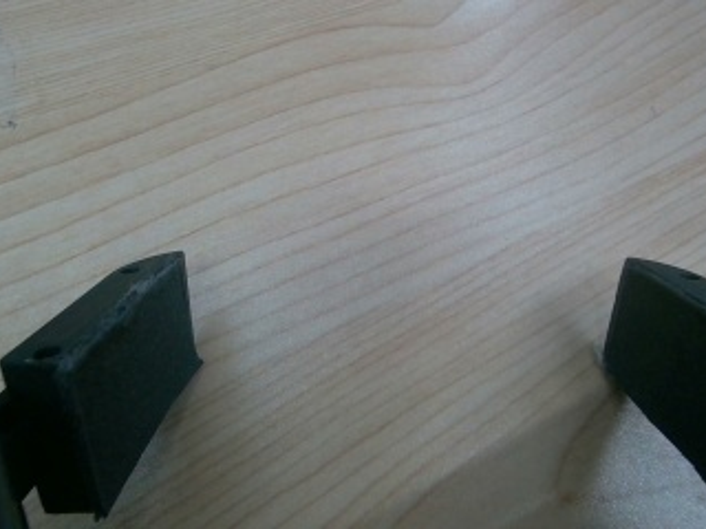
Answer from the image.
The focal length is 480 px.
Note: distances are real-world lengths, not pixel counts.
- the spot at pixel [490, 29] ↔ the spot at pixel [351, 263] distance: 0.09 m
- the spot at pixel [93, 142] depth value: 0.13 m
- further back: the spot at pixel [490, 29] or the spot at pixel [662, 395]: the spot at pixel [490, 29]
